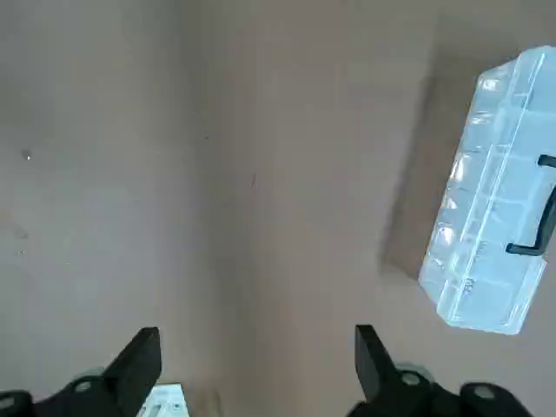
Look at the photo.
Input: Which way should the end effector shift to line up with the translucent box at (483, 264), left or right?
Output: Right
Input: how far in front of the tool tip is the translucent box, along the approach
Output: Approx. 307 mm
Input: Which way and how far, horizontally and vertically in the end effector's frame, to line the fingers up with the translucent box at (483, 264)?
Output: Right 292 mm and down 57 mm
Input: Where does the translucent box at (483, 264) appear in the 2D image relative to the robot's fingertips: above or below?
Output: Above
